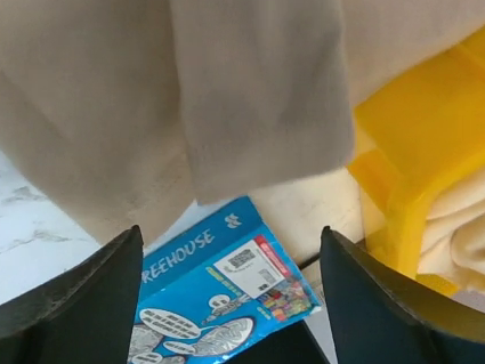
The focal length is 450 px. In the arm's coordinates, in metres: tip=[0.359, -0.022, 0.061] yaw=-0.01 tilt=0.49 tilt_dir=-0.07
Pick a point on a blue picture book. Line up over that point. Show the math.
Blue picture book: at (205, 294)
Spot straight below the gripper: (206, 197)
Offset right in the picture ≈ -0.002 m
Offset up in the picture ≈ -0.095 m
Picture right, in the arm's axes = (cos(yaw), sin(yaw)) = (cos(-0.01), sin(-0.01)) = (1.000, -0.010)
Picture up, in the arm's axes = (-sin(yaw), cos(yaw)) = (0.010, 1.000)
Move = offset right * picture right + offset up * picture up = -0.002 * (1.000, -0.010) + (-0.095) * (0.010, 1.000) = (-0.003, -0.095) m
Goal = tip + move = (0.359, -0.022) + (-0.003, -0.095) = (0.356, -0.117) m
Distance to move = sqrt((-0.003)^2 + (-0.095)^2) = 0.095 m
Lined up before moving (within 0.02 m)? 0.095 >= 0.02, so no
